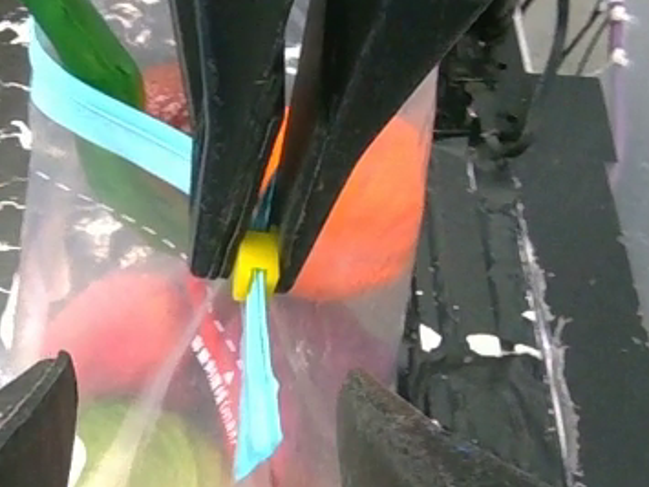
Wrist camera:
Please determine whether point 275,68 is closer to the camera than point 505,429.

yes

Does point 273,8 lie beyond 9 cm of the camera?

yes

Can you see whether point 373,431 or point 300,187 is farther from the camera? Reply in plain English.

Point 300,187 is further away.

